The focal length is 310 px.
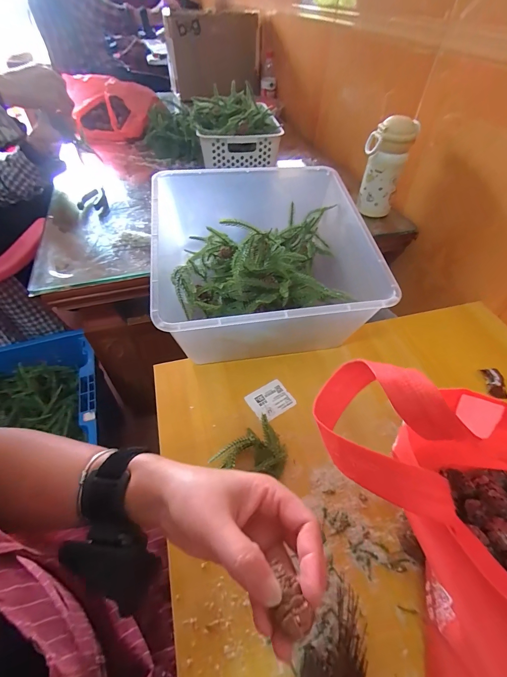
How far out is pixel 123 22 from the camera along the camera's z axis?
5.010 ft

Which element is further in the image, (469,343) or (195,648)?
(469,343)

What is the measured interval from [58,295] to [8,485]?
0.40 meters

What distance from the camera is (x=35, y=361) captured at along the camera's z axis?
0.79 m

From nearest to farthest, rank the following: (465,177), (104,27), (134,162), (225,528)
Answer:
(225,528) → (465,177) → (134,162) → (104,27)

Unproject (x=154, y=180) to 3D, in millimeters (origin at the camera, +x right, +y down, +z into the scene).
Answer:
(-152, -244, 476)

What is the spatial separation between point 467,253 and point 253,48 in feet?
4.96

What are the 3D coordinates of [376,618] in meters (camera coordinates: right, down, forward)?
(0.113, 0.258, 0.285)

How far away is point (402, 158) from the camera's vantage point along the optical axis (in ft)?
2.02

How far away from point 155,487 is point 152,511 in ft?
0.06

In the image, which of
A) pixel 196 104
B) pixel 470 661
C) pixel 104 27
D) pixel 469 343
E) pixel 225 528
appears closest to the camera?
pixel 225 528

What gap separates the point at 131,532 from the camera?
0.23m

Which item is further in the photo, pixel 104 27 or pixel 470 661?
pixel 104 27

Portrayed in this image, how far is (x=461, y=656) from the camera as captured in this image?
21.5cm

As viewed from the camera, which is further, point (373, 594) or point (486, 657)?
point (373, 594)

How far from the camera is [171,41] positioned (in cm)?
129.1

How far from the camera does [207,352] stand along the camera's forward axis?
43.1cm

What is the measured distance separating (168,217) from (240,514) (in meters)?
0.51

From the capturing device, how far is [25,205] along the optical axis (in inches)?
31.72

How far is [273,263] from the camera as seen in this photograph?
0.46m

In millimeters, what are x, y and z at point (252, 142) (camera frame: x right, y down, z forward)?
(-2, -477, 751)

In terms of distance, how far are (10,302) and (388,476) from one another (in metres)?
0.86

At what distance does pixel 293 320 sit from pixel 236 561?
0.819 ft
